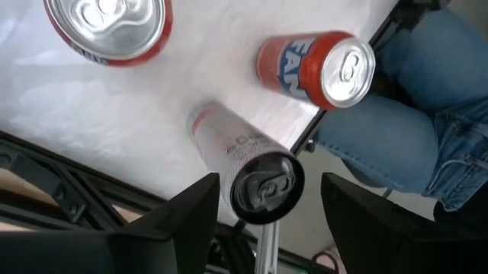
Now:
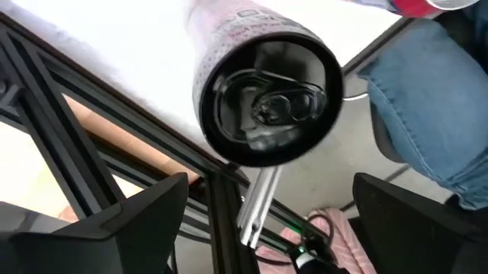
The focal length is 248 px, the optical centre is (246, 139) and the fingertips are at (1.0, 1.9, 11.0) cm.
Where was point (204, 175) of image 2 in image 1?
[217, 240]
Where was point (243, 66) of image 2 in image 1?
[249, 172]
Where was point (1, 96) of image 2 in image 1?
[73, 215]
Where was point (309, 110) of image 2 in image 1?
[287, 185]
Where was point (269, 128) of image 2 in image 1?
[268, 199]
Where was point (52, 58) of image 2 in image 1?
[96, 177]
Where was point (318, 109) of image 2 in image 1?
[292, 183]
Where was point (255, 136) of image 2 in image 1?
[261, 206]
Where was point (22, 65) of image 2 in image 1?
[84, 192]
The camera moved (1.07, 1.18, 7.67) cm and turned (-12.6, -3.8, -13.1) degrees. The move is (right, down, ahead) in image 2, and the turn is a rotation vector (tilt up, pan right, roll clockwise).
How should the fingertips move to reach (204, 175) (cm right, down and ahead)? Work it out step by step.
Match in image 1: (217, 240)
Lens distortion: small
With the camera's turn undone = (217, 240) rotated by (12.6, 3.8, 13.1) degrees = (220, 174)
Shift in x = 220 - 204 = 16 px
Pixels from centre = 220 - 246 = -26 px
Depth = (focal length * move right - pixels from centre * move ahead) / shift = (248 * 1.07 - (-26) * 7.67) / 16 = (265.36 - (-199.42)) / 16 = 464.78 / 16 = 29.0 cm
Right of the camera = (x - centre x) * depth / focal length = (204 - 246) * 29.0 / 248 = -4.9 cm
Down from the camera = (y - centre y) * depth / focal length = (175 - 139) * 29.0 / 248 = 4.2 cm
From the fingertips = (right, down, depth) - fingertips = (-4.9, 4.2, 29.0) - (1.0, 1.9, 11.0) = (-5.9, 2.3, 18.0) cm
Is that point where the fingertips would close? no
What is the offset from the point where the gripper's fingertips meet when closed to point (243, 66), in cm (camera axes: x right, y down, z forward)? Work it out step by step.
Match in image 1: (249, 172)
Lens distortion: small
With the camera's turn undone = (249, 172) rotated by (12.6, 3.8, 13.1) degrees = (264, 119)
Shift in y = 119 - 66 = 53 px
Pixels from centre = 119 - 139 = -20 px
Depth = (focal length * move down - pixels from centre * move ahead) / shift = (248 * 1.18 - (-20) * 7.67) / 53 = (292.64 - (-153.4)) / 53 = 446.04 / 53 = 8.4 cm
Right of the camera = (x - centre x) * depth / focal length = (243 - 246) * 8.4 / 248 = -0.1 cm
Down from the camera = (y - centre y) * depth / focal length = (66 - 139) * 8.4 / 248 = -2.5 cm
From the fingertips = (right, down, depth) - fingertips = (-0.1, -2.5, 8.4) - (1.0, 1.9, 11.0) = (-1.1, -4.4, -2.6) cm
Is that point where the fingertips would close? no
